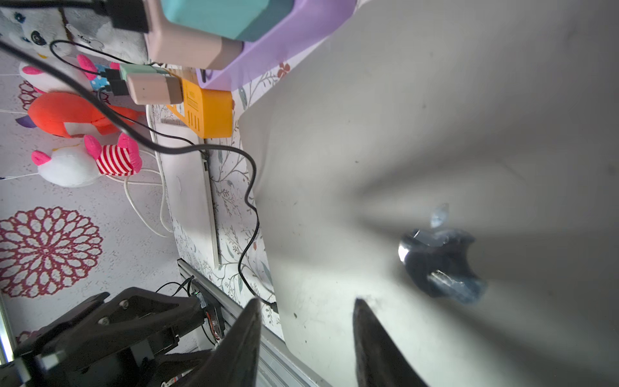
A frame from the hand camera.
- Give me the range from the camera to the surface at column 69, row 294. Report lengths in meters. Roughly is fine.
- The depth is 0.59 m.
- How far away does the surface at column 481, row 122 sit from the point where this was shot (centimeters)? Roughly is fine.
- Around 7 cm.
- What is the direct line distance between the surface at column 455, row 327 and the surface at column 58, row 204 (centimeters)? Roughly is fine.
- Close to 86 cm.
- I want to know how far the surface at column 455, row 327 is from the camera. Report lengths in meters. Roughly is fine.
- About 0.09 m from the camera.
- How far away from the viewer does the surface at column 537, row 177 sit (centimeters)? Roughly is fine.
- That's 6 cm.
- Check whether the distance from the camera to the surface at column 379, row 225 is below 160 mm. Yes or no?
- yes
